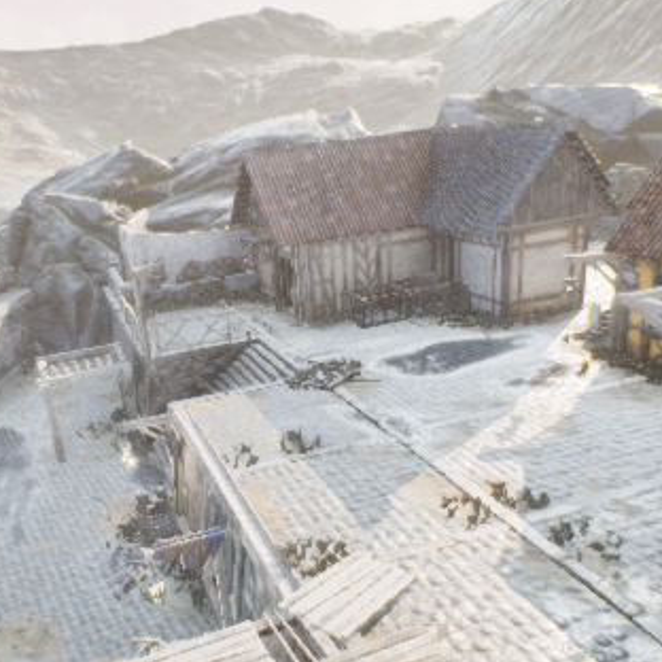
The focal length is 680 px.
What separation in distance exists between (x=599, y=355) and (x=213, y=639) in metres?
14.4

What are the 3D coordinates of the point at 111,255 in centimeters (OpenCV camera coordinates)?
(-1194, -401, 3569)

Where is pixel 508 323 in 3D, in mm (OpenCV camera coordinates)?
(5570, -125, 23484)

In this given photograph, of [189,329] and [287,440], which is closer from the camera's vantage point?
[287,440]

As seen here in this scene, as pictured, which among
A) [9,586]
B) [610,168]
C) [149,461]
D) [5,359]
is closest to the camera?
[9,586]

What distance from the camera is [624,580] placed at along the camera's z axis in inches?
422

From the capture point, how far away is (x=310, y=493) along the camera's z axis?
44.2 feet

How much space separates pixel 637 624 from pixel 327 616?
420cm

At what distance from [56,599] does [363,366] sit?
1069 centimetres

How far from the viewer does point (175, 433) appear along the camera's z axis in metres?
18.3

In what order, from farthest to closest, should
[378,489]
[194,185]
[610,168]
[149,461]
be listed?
[194,185] → [610,168] → [149,461] → [378,489]

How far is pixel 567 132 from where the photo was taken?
2243cm

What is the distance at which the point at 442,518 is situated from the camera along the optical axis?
12457mm

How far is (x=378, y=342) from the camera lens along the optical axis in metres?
22.5

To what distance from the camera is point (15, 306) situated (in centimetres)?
3245

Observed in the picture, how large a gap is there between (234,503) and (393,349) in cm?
992

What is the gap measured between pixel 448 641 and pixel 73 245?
31636 millimetres

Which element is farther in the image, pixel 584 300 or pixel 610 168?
pixel 610 168

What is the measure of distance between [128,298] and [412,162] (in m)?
12.7

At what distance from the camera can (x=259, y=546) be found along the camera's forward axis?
11.7 metres

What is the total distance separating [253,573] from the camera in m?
12.5

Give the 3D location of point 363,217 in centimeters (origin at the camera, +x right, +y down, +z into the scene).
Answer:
(98, -398, 2545)
